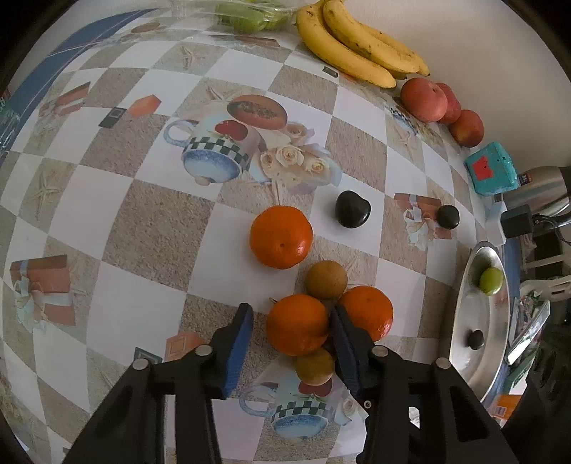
1. What distance is the spot at column 463, row 198 from the camera at (inches)? No need to be exact. Just the number.
10
2. What distance is the spot at column 164, row 355 from the camera at (inches)? No need to be exact. Just the number.
4
3. What distance is the spot at column 206, row 181 from the camera at (inches)? No need to be exact. Just the number.
5
4. What distance is the spot at column 252, row 321 from the camera at (inches)? No need to be exact. Just the number.
5
5. What distance is the spot at column 259, row 146 from the camera at (inches)? No need to be exact. Just the number.
6
